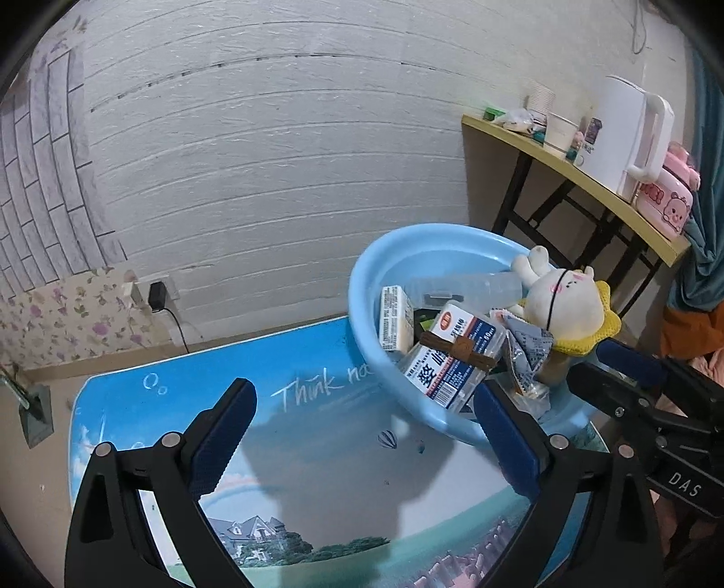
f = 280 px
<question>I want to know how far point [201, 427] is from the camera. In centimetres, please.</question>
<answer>7.1 cm, roughly.</answer>
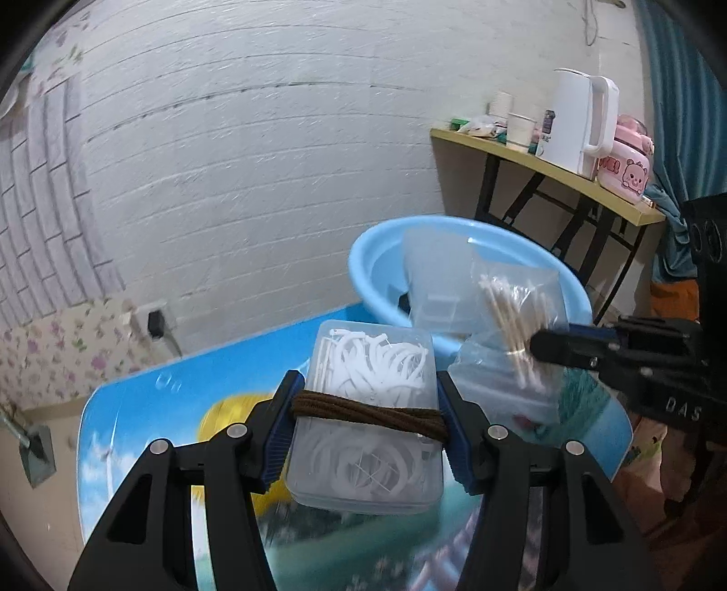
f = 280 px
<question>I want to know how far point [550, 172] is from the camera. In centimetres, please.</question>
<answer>40.1 cm, roughly.</answer>
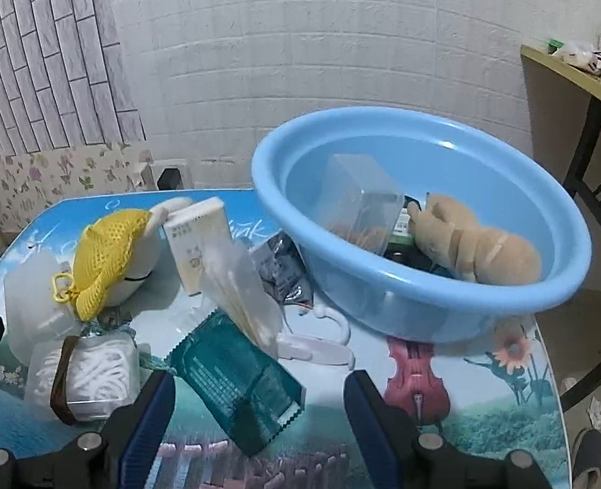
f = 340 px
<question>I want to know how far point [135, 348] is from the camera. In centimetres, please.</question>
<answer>19.8 cm, roughly.</answer>
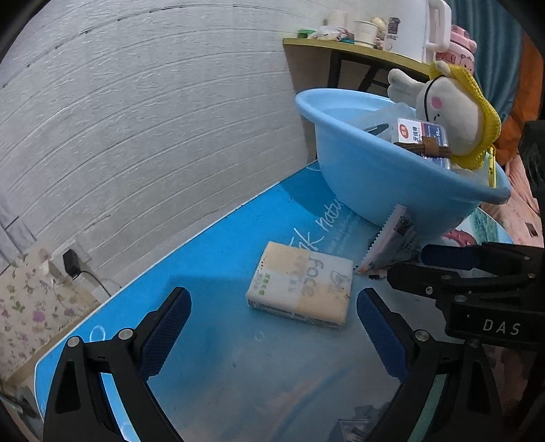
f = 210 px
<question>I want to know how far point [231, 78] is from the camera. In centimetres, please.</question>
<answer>50.5 cm, roughly.</answer>
